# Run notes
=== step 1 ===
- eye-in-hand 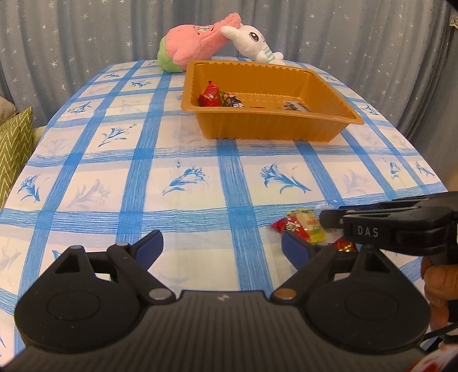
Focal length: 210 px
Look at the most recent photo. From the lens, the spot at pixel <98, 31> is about 0.539m away.
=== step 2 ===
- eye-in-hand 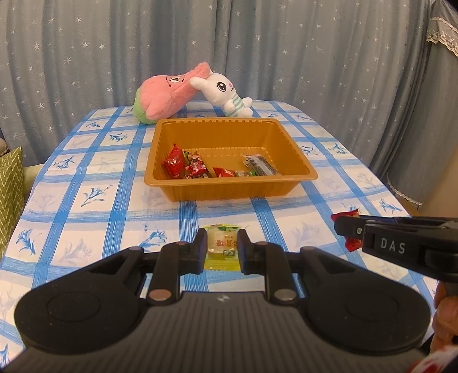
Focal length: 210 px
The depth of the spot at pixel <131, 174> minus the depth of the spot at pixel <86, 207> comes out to 0.078m.
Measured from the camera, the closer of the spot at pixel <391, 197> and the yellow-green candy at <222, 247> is the yellow-green candy at <222, 247>.
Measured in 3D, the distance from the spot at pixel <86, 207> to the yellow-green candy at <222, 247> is 0.292m.
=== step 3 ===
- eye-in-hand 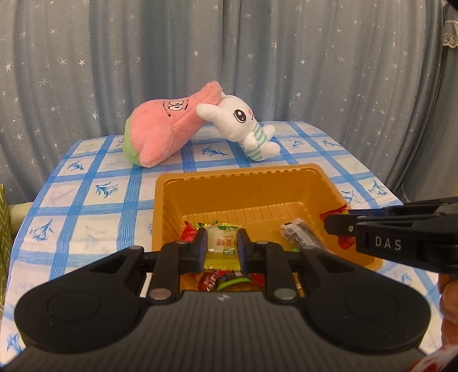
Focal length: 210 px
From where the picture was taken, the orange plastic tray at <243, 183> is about 0.331m away.
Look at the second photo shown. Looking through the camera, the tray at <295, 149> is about 0.384m away.
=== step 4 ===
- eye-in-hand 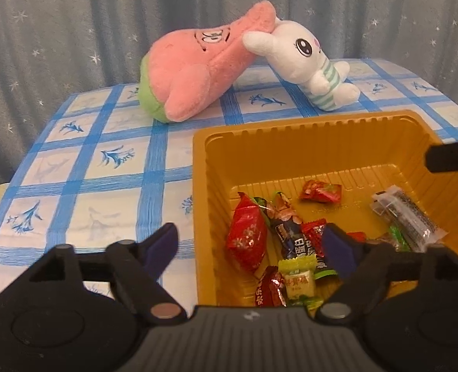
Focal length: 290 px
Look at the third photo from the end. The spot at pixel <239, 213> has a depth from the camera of 0.339m.
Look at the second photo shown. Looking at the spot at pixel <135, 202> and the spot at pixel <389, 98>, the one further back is the spot at pixel <389, 98>.
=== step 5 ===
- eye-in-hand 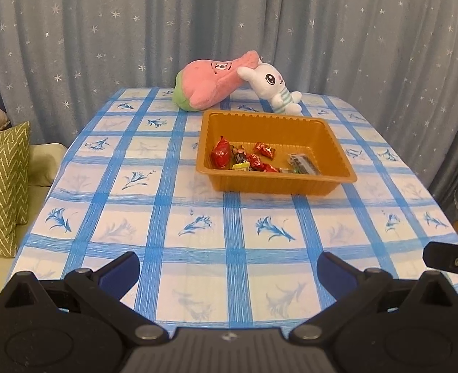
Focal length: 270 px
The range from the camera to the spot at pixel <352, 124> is 0.731m.
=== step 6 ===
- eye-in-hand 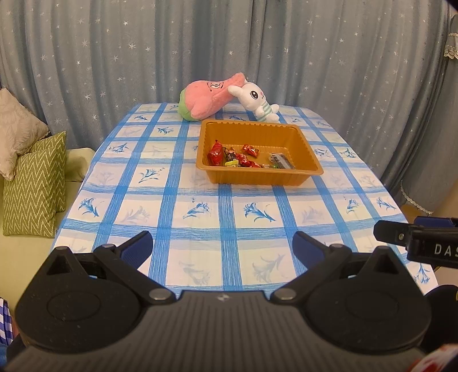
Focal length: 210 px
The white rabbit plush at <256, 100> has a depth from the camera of 0.637m.
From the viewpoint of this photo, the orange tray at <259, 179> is 0.456m away.
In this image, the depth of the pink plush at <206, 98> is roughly 0.637m.
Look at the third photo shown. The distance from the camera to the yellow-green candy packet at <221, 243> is 0.147m.
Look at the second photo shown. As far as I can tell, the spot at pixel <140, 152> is 0.453m from the camera.
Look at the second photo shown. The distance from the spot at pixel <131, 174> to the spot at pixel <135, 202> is 0.081m.
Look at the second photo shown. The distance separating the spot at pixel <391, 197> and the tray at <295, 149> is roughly 0.273m.
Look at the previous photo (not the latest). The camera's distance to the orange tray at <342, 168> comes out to 0.464m.
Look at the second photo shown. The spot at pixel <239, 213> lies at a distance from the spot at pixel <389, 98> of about 1.157m.
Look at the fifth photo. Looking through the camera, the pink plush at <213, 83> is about 0.644m away.
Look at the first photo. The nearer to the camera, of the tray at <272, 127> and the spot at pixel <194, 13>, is the tray at <272, 127>.
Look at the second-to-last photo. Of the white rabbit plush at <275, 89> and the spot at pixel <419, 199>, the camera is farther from the white rabbit plush at <275, 89>.
